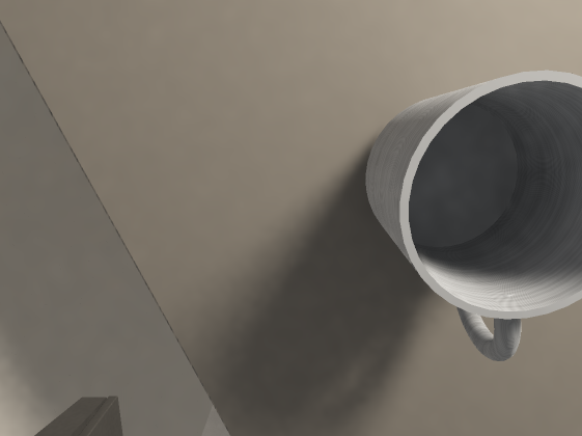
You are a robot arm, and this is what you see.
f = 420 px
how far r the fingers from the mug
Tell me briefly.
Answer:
Roughly 7.1 inches.
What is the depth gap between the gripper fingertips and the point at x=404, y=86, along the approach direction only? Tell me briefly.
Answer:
Approx. 5.9 inches.
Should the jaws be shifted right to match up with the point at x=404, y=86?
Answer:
Yes
